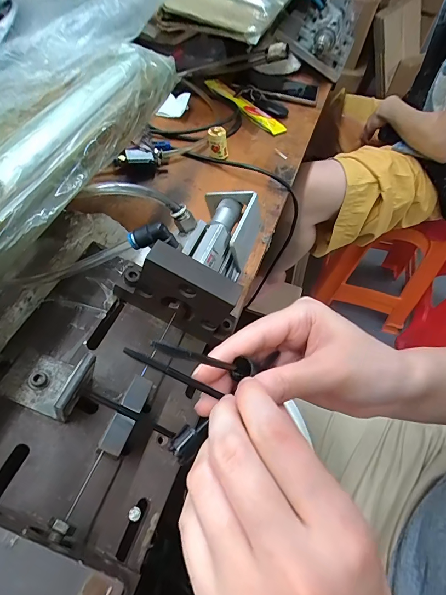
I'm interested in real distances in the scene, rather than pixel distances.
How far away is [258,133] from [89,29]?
1.156ft

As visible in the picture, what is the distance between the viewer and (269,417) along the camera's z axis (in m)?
0.14

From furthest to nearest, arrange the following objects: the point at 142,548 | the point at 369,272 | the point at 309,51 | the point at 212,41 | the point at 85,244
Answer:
1. the point at 369,272
2. the point at 309,51
3. the point at 212,41
4. the point at 85,244
5. the point at 142,548

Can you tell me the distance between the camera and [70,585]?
0.454 ft

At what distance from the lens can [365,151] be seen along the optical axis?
2.373 ft

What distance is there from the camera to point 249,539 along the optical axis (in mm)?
118

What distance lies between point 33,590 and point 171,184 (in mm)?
414

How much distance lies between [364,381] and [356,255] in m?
0.89

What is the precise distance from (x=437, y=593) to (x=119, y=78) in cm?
47.5

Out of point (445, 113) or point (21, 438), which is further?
point (445, 113)

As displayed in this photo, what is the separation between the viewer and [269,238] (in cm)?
41.0

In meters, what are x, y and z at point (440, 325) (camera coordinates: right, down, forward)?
(0.684, 0.087, 1.056)

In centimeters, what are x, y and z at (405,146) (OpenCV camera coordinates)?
(40.6, -33.5, 74.5)

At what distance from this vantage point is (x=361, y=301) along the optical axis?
1.17 metres

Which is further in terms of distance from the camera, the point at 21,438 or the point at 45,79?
the point at 45,79

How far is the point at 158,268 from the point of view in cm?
23.1

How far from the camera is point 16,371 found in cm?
22.4

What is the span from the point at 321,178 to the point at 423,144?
0.29 metres

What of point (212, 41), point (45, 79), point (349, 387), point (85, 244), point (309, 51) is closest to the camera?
point (349, 387)

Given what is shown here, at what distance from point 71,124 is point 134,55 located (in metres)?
0.13

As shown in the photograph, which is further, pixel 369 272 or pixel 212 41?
pixel 369 272

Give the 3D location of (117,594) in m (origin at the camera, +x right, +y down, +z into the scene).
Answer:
(-0.045, 0.127, 0.144)

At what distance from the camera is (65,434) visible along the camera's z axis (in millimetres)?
223
